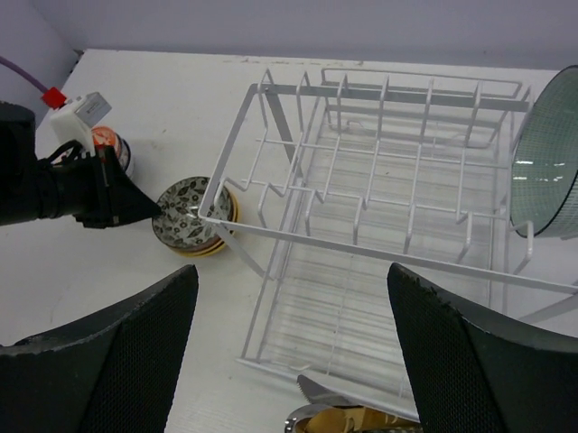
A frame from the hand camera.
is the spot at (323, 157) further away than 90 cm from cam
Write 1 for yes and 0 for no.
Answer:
0
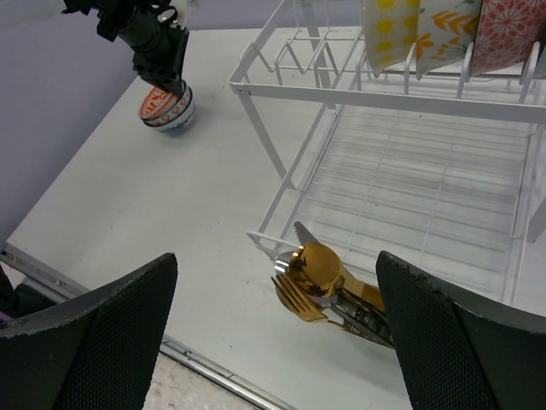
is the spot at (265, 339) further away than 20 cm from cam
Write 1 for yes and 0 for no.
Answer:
1
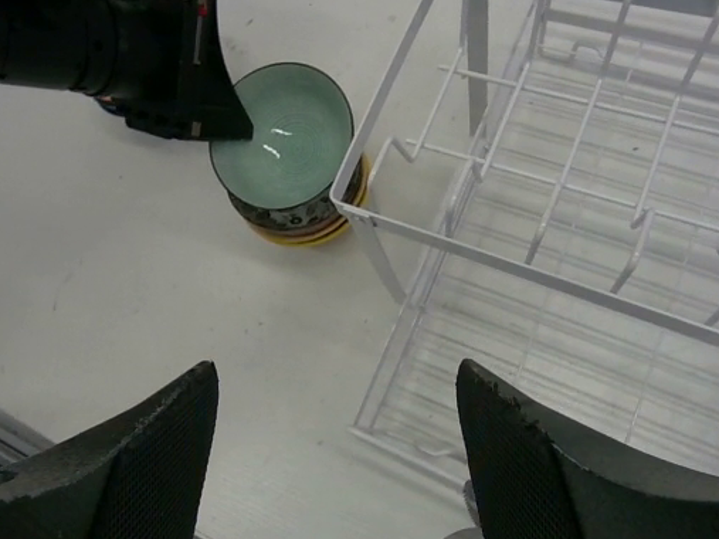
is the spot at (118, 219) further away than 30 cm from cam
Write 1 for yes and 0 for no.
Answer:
1
